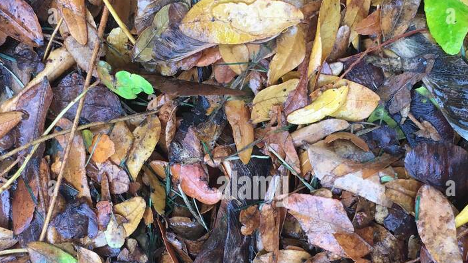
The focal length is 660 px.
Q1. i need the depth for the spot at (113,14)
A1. about 22.8 centimetres

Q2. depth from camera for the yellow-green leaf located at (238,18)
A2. about 21.7 centimetres

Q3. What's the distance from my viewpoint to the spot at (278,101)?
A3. about 22.9 centimetres

